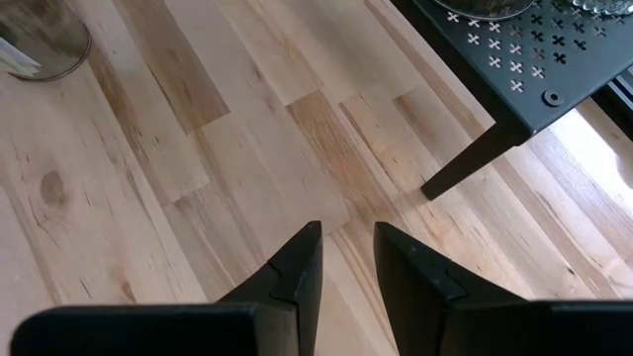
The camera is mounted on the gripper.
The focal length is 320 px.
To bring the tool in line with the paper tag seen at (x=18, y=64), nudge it left.
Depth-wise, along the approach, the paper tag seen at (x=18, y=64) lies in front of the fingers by 20.3 cm.
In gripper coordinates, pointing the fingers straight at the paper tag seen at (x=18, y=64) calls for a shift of 28.1 cm to the left and 5.2 cm up.
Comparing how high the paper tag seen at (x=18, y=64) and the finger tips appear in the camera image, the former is higher.
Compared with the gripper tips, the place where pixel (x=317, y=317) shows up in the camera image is lower.
